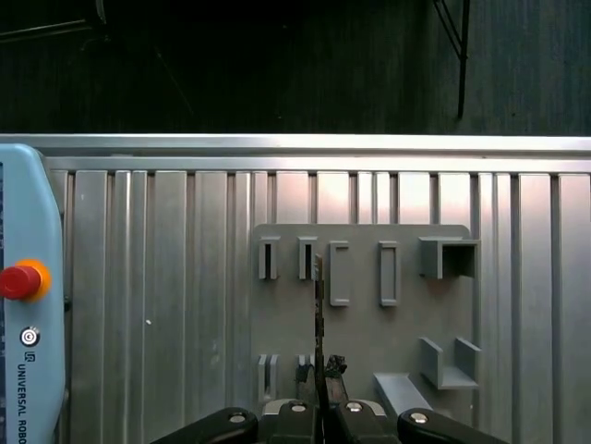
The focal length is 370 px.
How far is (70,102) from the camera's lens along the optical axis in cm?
119.7

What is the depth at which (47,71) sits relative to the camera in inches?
47.26

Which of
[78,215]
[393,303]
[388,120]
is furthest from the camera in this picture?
[388,120]

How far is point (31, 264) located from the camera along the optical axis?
319 mm

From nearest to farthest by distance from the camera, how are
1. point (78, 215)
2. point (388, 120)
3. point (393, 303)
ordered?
point (393, 303) < point (78, 215) < point (388, 120)

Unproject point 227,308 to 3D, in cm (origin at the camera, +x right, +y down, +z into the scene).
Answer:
(-6.4, 7.8, 35.2)

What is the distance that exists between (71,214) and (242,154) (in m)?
0.18

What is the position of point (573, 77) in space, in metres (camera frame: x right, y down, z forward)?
(0.924, -0.494, 1.196)

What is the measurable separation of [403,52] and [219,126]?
0.65 meters

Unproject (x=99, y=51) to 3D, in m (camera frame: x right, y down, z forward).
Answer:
(-0.646, -0.582, 1.201)

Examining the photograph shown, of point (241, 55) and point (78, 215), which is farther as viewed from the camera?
point (241, 55)

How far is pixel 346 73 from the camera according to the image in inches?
46.82

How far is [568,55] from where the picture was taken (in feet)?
3.94

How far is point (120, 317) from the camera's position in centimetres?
35.2

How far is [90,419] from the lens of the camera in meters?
0.35

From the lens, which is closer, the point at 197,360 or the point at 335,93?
the point at 197,360

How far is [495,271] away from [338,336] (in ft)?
0.54

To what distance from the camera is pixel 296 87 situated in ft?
3.90

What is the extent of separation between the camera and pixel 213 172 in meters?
0.36

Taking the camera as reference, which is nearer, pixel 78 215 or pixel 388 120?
pixel 78 215

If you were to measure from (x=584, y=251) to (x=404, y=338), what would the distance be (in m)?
0.20

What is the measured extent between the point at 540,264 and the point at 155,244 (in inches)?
14.75

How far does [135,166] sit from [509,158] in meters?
0.37
